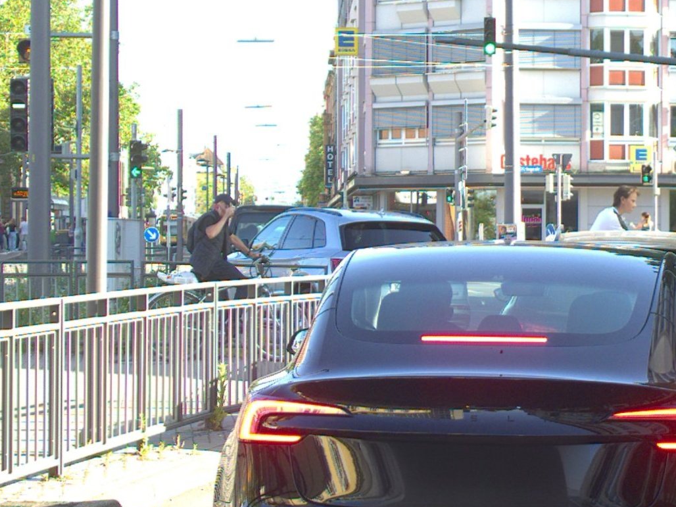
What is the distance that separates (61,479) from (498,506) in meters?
5.31

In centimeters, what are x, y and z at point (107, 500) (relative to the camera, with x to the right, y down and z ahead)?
(-115, 122, 1126)

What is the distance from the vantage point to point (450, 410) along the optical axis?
22.4ft

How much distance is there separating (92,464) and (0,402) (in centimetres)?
185

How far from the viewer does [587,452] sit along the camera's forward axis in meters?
6.76

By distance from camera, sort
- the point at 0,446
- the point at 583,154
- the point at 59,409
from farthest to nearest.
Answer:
the point at 583,154 > the point at 59,409 > the point at 0,446

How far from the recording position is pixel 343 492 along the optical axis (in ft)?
23.0

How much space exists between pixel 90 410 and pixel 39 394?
0.75m

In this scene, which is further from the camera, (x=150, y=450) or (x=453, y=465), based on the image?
(x=150, y=450)

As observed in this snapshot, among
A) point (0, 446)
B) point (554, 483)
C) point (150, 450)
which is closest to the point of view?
point (554, 483)

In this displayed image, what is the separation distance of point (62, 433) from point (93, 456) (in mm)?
619

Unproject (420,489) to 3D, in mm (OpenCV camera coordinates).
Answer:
(253, 715, 6874)

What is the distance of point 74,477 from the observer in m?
11.8

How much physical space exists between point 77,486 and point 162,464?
1.27 metres

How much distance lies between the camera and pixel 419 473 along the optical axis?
6896 mm

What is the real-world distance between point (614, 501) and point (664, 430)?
28cm

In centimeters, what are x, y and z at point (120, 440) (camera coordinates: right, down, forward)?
(-120, 103, 1247)

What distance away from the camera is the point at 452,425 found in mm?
6826

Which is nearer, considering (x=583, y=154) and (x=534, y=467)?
(x=534, y=467)

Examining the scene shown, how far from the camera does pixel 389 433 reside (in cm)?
684

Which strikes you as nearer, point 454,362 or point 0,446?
point 454,362

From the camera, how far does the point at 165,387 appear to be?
13236 millimetres

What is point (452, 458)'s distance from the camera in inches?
269
